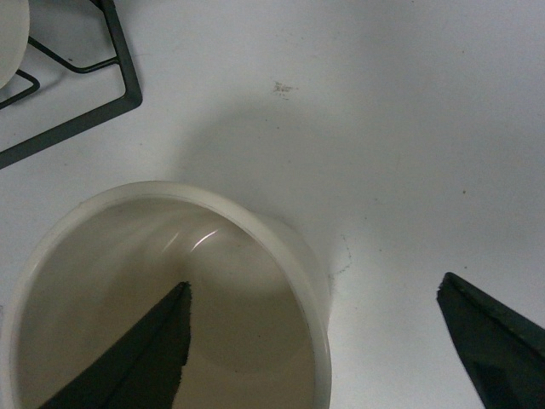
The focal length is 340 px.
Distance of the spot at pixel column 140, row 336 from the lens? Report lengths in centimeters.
7.6 centimeters
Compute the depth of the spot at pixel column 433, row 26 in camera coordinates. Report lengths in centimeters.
16.2 centimeters
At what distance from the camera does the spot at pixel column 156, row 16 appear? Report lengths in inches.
7.6 inches
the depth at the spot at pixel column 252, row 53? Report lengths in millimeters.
180 millimeters
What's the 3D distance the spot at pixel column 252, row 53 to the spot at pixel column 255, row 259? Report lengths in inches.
4.3 inches
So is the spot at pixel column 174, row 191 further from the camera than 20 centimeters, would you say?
no
